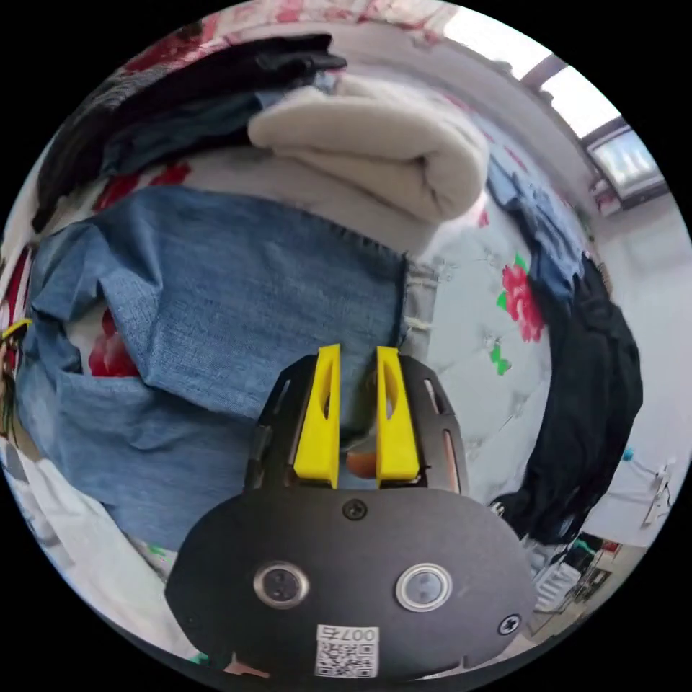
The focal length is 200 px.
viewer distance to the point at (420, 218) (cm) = 19.0
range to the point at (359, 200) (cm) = 17.6
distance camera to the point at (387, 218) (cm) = 18.0
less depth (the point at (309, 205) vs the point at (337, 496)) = point at (337, 496)
